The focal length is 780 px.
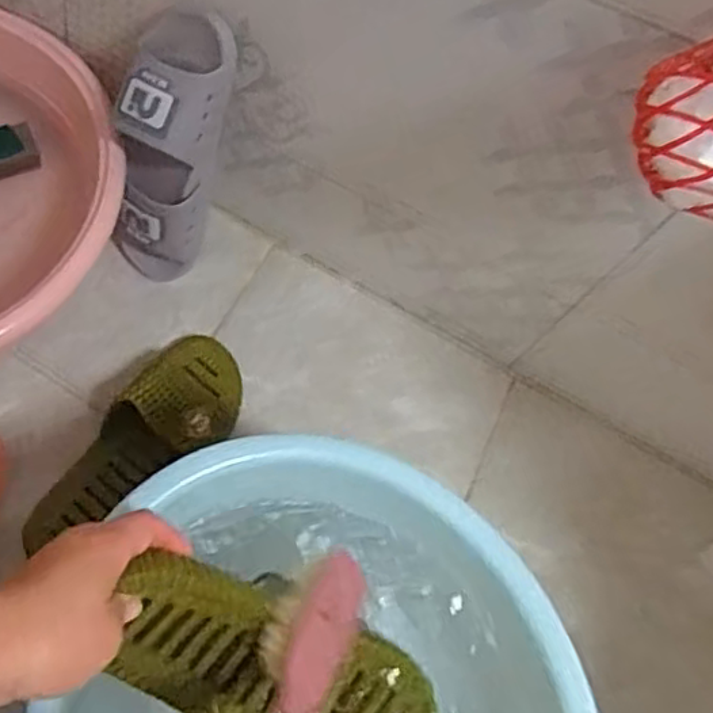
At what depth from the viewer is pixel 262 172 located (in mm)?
843

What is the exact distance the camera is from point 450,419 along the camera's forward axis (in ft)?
2.96

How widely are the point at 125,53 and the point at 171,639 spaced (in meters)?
0.60

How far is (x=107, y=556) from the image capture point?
419 millimetres

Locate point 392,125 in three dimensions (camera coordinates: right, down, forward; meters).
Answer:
(0.032, -0.216, 0.721)

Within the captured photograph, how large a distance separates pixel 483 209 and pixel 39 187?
476 mm

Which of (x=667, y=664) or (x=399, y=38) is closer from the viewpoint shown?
(x=399, y=38)

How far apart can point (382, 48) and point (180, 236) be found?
0.944ft

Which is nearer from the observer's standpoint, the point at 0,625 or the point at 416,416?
the point at 0,625

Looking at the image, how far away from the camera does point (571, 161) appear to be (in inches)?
26.62

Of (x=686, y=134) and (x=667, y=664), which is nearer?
(x=686, y=134)

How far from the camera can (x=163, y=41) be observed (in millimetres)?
684

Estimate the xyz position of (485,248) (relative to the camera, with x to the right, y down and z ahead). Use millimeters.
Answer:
(121, -111, 805)

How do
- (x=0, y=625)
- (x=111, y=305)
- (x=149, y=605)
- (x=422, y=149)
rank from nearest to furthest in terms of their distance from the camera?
(x=0, y=625) < (x=149, y=605) < (x=422, y=149) < (x=111, y=305)

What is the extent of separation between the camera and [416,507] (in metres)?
0.61

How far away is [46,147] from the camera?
2.788 ft

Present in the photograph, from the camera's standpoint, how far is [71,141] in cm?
81.8

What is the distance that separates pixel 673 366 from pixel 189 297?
1.605ft

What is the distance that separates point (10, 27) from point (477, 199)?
53.8 cm

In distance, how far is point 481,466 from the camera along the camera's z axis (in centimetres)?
89.6

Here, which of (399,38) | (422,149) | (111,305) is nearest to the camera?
(399,38)

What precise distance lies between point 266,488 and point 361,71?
0.37 m

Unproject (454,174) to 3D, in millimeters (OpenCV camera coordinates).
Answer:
(87, -172, 738)
